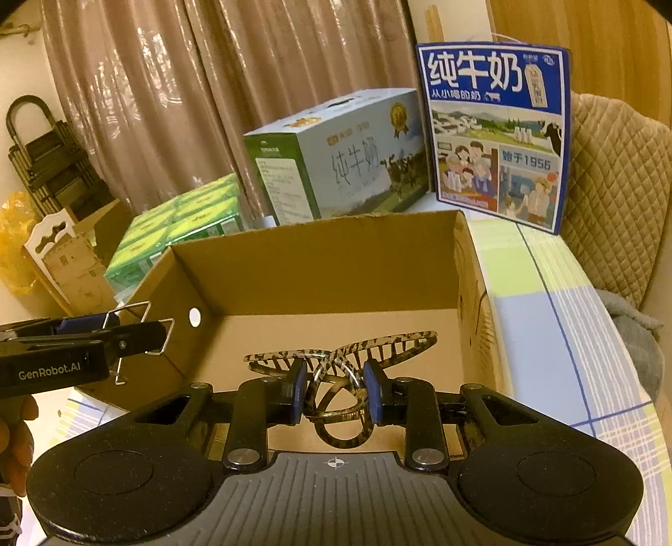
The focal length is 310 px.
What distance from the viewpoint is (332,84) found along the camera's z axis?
1097 mm

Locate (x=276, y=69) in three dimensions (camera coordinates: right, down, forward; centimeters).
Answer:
(-25.5, -96.2, 109.7)

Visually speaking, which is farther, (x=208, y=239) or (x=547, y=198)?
(x=547, y=198)

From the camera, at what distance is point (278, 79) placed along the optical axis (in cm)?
112.8

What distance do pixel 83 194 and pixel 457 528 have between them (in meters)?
2.046

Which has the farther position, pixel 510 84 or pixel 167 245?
pixel 167 245

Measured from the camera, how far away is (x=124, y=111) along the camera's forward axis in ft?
3.744

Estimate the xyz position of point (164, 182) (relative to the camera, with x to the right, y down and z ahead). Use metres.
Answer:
(-0.918, -0.581, 1.428)

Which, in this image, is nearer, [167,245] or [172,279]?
[172,279]

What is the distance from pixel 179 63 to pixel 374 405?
62.54 inches

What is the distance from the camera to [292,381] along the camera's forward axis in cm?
10.4

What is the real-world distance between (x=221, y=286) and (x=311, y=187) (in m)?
0.166

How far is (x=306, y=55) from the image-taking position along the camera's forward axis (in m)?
1.000

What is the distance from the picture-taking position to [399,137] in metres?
0.445

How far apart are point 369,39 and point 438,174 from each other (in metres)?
0.941

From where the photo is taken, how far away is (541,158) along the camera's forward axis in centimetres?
33.5

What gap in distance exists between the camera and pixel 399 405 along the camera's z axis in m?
0.090
